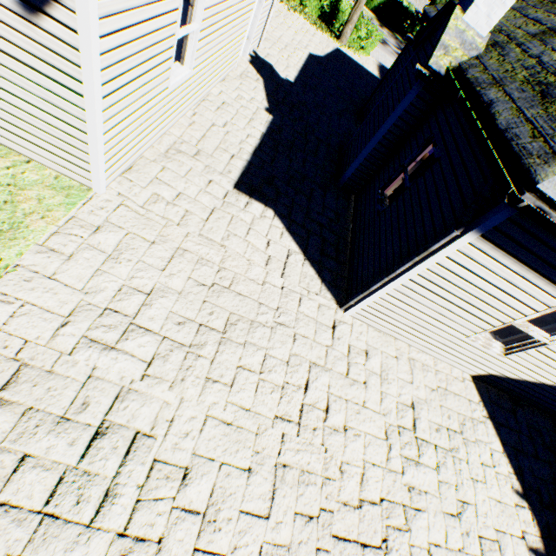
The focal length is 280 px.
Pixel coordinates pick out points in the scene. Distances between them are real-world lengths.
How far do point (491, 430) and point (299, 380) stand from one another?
4.57 meters

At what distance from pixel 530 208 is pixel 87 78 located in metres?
4.92

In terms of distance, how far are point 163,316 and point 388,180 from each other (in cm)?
564

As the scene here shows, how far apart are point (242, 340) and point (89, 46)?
12.9ft

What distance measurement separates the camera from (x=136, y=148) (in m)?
4.96

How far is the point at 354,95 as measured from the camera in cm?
1266

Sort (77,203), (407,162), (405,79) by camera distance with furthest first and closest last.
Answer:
1. (405,79)
2. (407,162)
3. (77,203)

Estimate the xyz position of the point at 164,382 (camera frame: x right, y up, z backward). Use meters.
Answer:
(-1.46, -1.34, -3.57)

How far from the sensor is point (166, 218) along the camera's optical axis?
4.83m

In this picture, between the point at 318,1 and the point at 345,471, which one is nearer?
the point at 345,471

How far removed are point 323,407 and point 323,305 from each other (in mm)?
1845

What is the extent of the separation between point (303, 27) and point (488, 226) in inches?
660

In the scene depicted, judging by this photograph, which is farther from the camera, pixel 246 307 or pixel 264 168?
pixel 264 168

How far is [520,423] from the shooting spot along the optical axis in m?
6.30

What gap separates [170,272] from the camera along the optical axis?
14.3 feet

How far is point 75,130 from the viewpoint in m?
3.72

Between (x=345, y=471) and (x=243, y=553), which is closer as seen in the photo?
(x=243, y=553)

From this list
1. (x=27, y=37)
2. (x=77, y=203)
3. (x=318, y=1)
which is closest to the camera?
(x=27, y=37)

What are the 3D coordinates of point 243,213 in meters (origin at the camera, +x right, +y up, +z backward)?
(-0.71, 1.34, -5.73)

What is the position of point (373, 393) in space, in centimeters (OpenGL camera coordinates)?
(170, -205, -493)

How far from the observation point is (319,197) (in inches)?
286

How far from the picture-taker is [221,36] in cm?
632

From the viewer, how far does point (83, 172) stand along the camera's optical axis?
425cm
